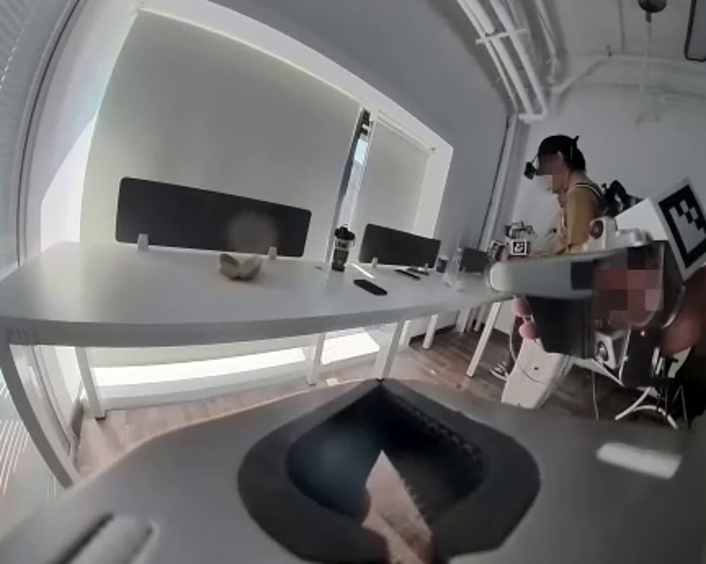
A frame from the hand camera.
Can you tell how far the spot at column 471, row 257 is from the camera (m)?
Approx. 2.17 m

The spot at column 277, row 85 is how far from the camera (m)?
Approx. 1.00 m

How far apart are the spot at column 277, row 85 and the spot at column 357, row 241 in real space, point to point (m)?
Approx. 1.05 m

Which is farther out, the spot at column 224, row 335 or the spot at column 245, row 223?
The spot at column 245, row 223

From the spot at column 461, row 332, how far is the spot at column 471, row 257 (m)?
Approx. 1.06 m

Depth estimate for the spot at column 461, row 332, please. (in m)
Approx. 2.76 m

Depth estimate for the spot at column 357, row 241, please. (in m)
Approx. 1.69 m

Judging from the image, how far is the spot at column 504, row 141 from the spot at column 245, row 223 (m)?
Approx. 3.10 m

